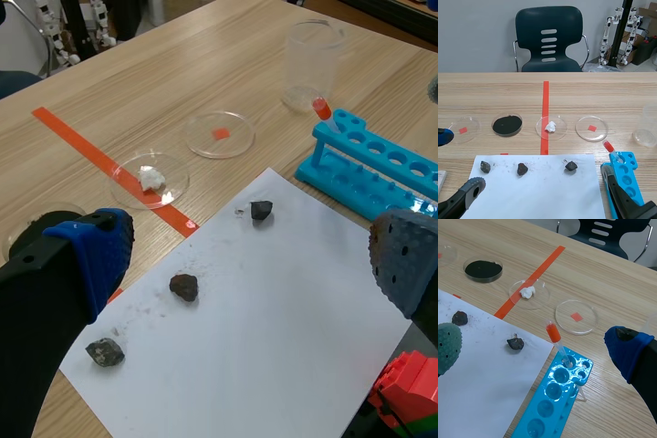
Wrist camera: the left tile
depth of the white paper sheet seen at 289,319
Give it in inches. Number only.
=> 12.4
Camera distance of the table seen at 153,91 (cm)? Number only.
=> 53.6
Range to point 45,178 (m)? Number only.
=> 0.426
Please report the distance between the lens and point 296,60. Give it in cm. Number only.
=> 46.2
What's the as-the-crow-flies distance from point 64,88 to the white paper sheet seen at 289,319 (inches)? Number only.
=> 18.6
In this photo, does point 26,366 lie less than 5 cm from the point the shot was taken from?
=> no
